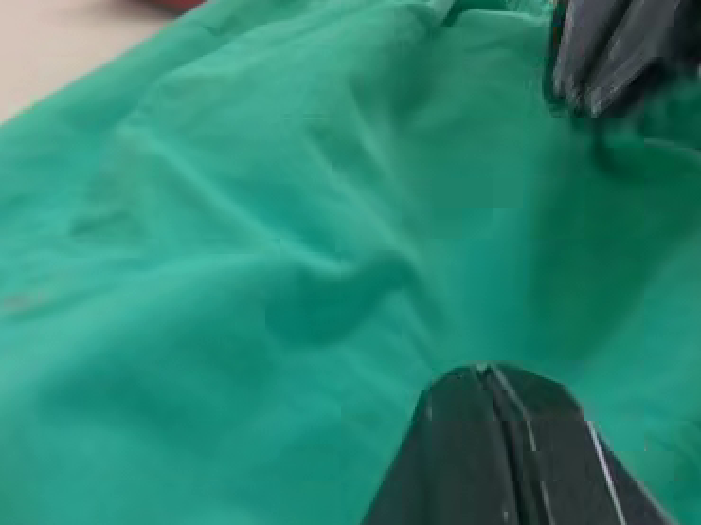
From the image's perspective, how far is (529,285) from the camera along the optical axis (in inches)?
5.83

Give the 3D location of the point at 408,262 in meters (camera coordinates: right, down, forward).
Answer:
(0.011, 0.000, 0.146)

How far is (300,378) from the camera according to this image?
119 millimetres

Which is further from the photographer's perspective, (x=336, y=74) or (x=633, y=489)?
(x=336, y=74)

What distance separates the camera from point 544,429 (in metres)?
0.07

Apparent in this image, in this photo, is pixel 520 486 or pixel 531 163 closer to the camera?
pixel 520 486

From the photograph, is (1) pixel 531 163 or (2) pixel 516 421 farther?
(1) pixel 531 163

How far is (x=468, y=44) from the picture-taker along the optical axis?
0.21m

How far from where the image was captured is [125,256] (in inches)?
5.52

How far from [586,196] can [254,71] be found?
0.08 metres

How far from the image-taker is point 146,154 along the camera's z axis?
0.16 m

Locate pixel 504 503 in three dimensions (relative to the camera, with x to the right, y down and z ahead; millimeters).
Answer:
(13, 21, 63)

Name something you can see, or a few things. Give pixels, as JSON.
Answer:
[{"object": "shorts", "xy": [177, 292]}]

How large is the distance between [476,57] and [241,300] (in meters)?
0.11

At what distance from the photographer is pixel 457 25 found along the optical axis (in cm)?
21.6

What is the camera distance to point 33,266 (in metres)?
0.14

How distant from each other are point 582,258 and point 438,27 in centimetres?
9.3
